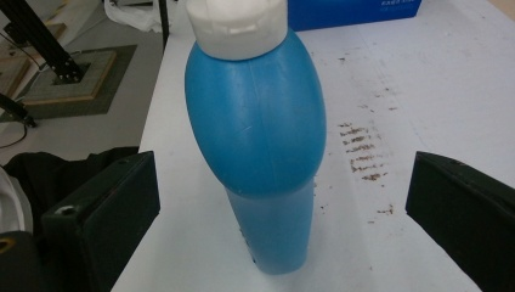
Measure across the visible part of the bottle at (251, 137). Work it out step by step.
True size ≈ 4.7 cm
Opposite edges: (194, 137), (324, 137)
Size in pixels = 324 - 194 = 130 px
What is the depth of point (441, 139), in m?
0.262
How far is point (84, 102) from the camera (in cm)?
138.8
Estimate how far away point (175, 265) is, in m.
0.217
